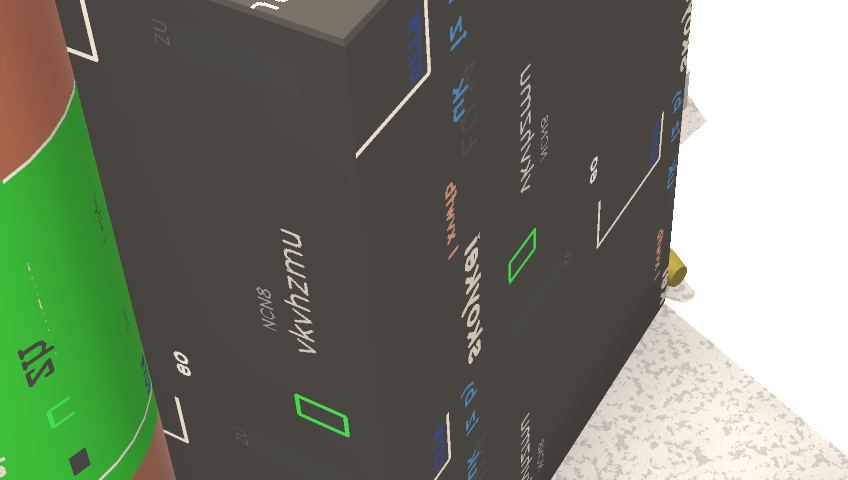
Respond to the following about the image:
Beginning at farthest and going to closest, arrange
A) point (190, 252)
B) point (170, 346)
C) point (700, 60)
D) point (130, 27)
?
point (700, 60), point (170, 346), point (190, 252), point (130, 27)

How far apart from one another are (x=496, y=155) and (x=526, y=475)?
12.9 centimetres

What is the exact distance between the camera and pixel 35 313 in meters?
0.36

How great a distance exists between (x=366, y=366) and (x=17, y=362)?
3.52 inches

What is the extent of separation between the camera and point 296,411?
355mm

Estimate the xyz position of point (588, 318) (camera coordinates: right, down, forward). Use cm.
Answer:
(4.5, 2.1, 44.6)

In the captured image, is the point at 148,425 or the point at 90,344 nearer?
the point at 90,344

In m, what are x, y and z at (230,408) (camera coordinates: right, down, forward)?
(-0.043, 0.038, 0.370)

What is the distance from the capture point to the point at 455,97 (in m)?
0.32

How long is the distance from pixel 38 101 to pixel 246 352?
0.07 metres

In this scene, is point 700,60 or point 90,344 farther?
point 700,60

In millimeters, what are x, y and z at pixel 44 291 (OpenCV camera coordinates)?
(-84, 11, 364)

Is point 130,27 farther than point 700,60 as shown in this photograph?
No

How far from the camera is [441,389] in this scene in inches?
14.33

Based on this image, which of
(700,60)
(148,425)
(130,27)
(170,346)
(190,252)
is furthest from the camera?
(700,60)

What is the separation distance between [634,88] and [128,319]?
5.46 inches

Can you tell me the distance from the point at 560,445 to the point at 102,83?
20.2cm

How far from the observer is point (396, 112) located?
29.5cm

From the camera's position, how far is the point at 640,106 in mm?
422

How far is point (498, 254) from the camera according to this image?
36.7cm

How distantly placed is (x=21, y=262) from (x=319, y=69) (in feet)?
0.36

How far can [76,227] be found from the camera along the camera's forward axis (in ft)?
1.20

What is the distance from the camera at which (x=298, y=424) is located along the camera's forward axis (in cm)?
35.8
